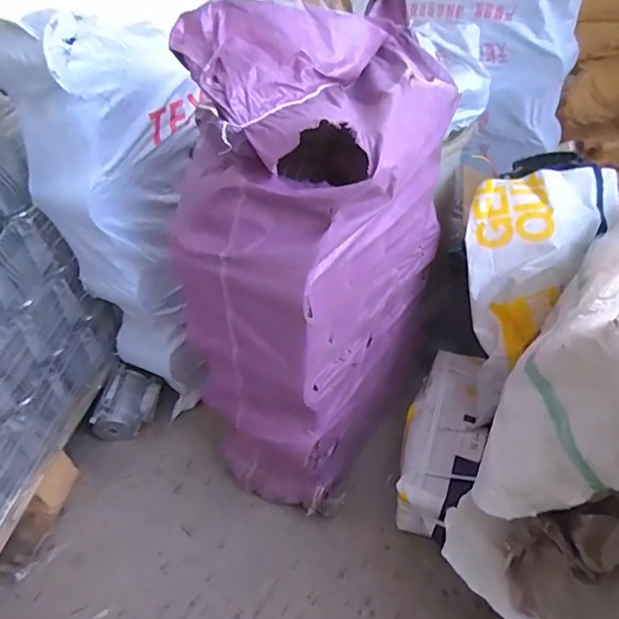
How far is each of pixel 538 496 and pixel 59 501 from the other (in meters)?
0.941

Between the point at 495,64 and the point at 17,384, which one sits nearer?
the point at 17,384

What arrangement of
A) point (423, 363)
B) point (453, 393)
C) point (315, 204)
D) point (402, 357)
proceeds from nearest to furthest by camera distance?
1. point (315, 204)
2. point (453, 393)
3. point (402, 357)
4. point (423, 363)

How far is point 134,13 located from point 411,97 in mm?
512

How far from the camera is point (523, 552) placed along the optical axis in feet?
2.411

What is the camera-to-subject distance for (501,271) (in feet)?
2.865

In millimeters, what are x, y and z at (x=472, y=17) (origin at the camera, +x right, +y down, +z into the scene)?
(390, -699, 1170)

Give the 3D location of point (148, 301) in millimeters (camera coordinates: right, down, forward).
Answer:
(-312, -16, 993)

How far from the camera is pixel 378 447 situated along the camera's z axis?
1.102 m

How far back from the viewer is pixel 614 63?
1567 mm

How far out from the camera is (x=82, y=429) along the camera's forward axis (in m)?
1.170

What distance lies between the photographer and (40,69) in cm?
73.1

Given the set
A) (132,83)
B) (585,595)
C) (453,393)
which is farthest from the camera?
(453,393)

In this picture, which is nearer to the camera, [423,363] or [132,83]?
[132,83]

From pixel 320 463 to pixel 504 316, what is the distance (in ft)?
1.412

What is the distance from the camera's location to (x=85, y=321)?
1090mm

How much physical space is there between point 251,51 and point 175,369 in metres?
0.694

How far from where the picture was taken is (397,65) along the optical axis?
785 mm

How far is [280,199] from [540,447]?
1.567 ft

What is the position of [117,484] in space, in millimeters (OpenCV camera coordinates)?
(-412, 375, 1119)

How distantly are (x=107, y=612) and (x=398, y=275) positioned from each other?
0.789 meters

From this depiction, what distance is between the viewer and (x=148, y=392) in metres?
1.221
